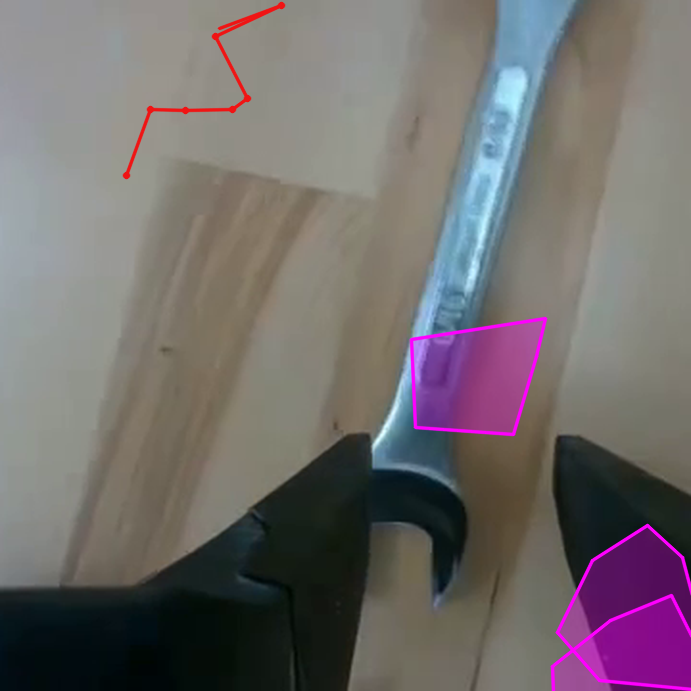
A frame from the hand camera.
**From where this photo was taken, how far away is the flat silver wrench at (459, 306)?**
4.6 inches

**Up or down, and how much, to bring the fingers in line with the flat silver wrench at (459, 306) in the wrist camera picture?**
0.9 inches up

